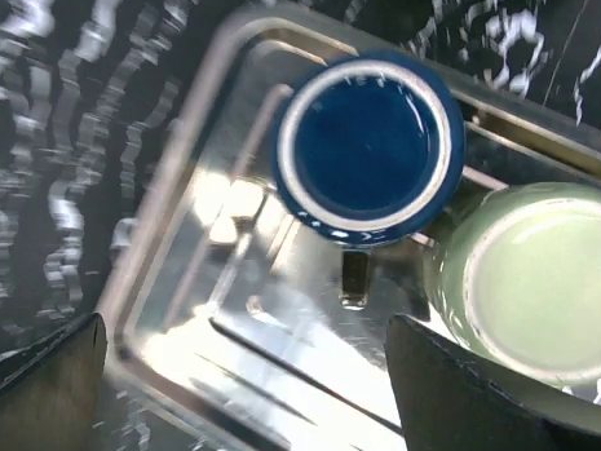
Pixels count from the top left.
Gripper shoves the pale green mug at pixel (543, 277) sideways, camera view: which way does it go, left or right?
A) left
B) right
B) right
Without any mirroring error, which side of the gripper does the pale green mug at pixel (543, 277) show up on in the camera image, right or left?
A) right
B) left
A) right
